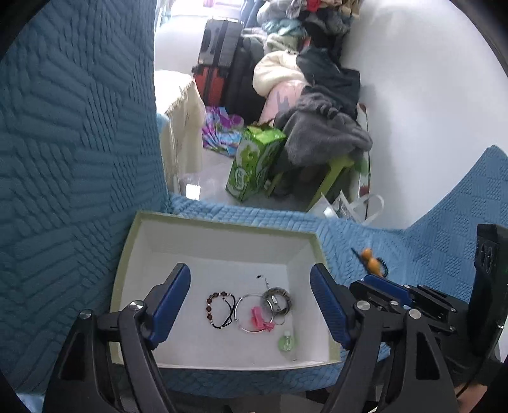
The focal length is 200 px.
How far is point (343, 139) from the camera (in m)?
0.617
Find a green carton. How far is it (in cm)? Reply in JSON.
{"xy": [260, 145], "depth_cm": 73.9}
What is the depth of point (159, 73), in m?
0.484
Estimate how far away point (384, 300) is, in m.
0.123
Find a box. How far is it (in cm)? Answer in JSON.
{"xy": [226, 257], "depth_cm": 31.4}
